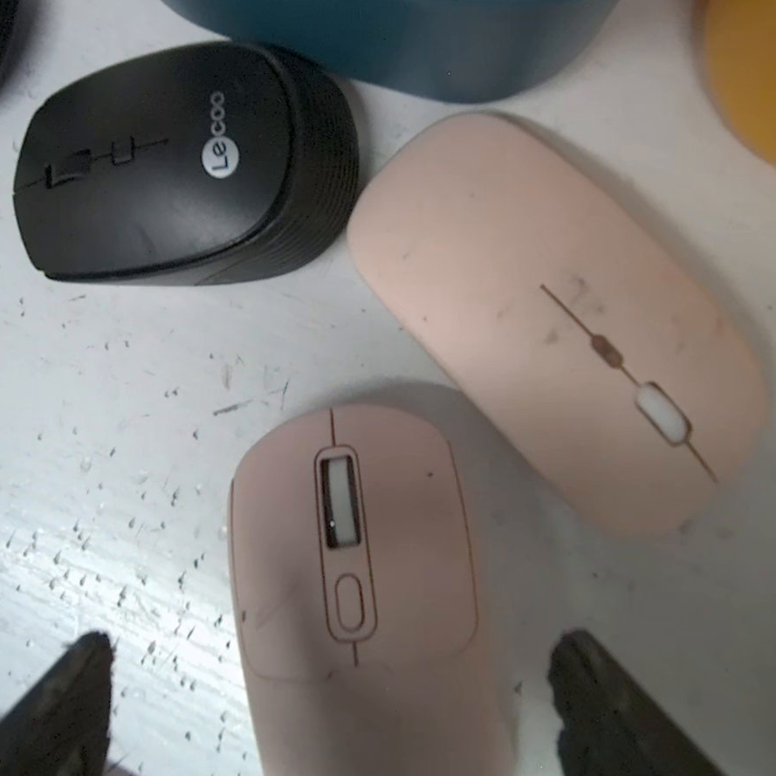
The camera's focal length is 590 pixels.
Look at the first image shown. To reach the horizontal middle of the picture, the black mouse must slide right.
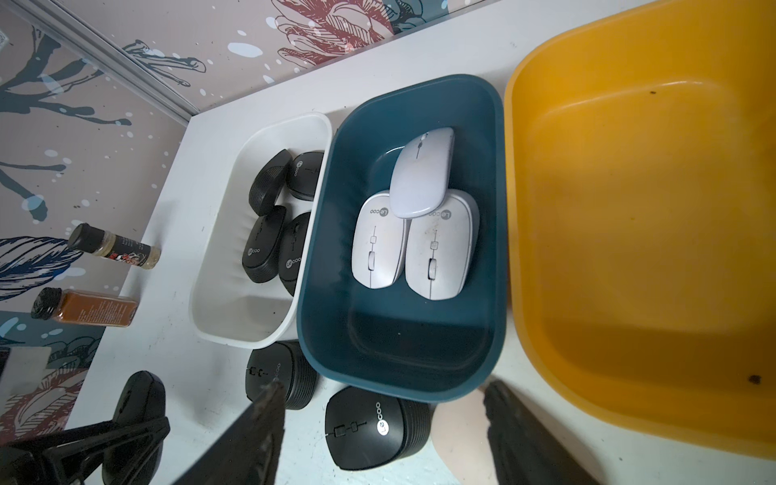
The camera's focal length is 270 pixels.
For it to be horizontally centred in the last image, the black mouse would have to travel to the right.
